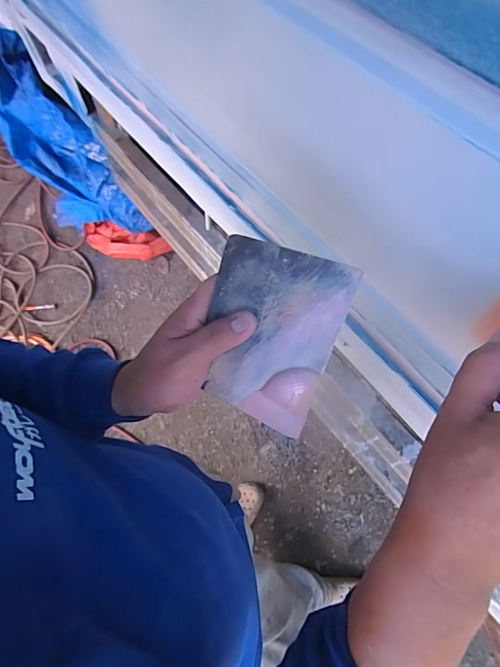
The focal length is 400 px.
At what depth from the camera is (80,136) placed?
143.9cm

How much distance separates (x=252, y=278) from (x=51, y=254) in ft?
6.044

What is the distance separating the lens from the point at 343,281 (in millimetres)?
269

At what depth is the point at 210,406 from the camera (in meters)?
1.511

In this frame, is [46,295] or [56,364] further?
[46,295]

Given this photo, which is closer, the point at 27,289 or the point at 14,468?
the point at 14,468

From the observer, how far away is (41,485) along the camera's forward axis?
0.276 meters

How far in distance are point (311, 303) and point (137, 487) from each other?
0.212 m

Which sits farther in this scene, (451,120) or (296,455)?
(296,455)

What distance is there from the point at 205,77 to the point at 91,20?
357mm

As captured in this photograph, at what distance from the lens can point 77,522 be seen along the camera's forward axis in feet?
0.943

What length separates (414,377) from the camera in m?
0.441

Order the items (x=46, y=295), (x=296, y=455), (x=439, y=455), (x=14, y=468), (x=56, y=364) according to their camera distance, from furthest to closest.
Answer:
(x=46, y=295)
(x=296, y=455)
(x=56, y=364)
(x=14, y=468)
(x=439, y=455)

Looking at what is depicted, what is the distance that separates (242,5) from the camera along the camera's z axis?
347 mm

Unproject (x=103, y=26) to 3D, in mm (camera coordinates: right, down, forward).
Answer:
(-227, -480, 636)

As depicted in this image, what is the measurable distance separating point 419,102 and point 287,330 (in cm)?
17.5

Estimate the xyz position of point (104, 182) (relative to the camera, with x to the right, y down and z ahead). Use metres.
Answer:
(-0.561, -0.587, 1.591)

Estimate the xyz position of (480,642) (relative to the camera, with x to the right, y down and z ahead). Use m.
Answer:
(0.684, 0.911, 1.152)

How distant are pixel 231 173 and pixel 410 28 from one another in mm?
330

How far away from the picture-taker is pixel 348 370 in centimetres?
73.9

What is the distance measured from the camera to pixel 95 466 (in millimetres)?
328

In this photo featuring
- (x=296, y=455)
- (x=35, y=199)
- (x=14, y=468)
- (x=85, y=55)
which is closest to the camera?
(x=14, y=468)

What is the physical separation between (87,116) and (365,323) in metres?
1.083
